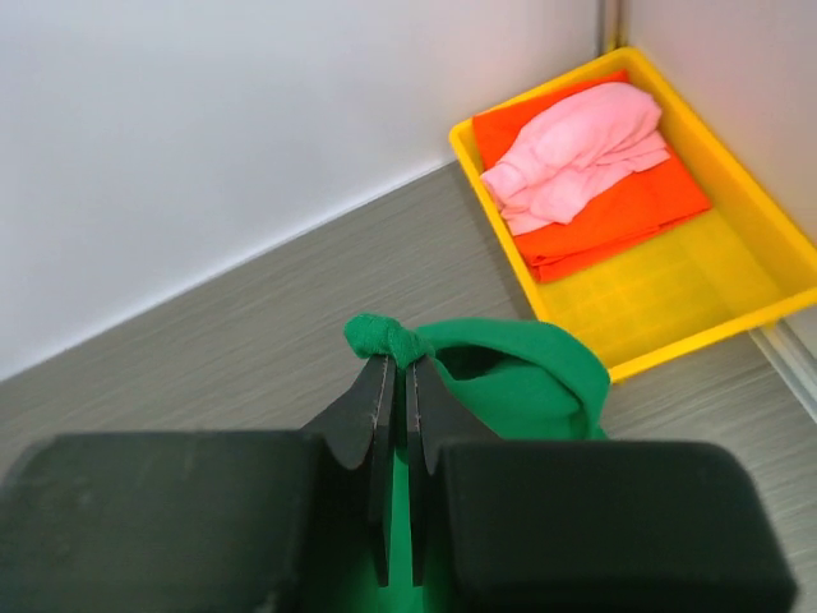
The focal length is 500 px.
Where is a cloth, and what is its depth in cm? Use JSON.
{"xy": [596, 137], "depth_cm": 56.3}
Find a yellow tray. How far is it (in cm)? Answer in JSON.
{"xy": [733, 271], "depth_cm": 51.1}
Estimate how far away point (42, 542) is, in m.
0.031
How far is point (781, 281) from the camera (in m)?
0.482
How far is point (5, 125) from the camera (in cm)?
48.8
